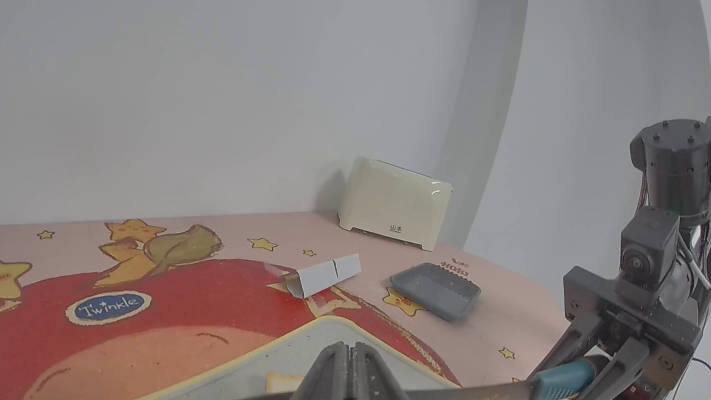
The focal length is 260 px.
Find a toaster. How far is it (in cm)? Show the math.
Pixel: (389, 201)
Opposite edges: (345, 190), (443, 219)
Size in pixels = sqrt((443 - 345)^2 + (219 - 190)^2) = 102 px
Real size: about 23.5 cm
Depth = focal length * real size / size in pixels = 260 * 23.5 / 102 = 59.9 cm
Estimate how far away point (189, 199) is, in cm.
36.0
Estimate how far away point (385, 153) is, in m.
0.86
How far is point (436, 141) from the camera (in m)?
1.29
